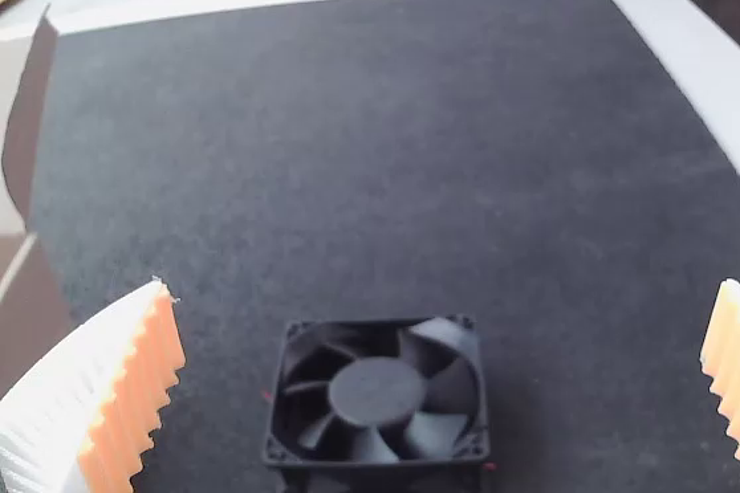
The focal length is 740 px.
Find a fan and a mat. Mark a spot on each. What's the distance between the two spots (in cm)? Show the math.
Fan: pixel (378, 394), depth ≈ 30.3 cm
Mat: pixel (397, 123), depth ≈ 60.4 cm
Gap in the image plane ≈ 14.3 cm
Depth gap = 60.4 - 30.3 = 30.1 cm
Total distance = √(gap in the image plane² + depth gap²) = √(14.3² + 30.1²) = 33.3 cm
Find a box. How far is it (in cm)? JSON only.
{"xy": [20, 137], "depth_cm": 32.6}
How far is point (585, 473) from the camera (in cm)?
29.4
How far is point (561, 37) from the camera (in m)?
0.77
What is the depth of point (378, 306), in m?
0.41
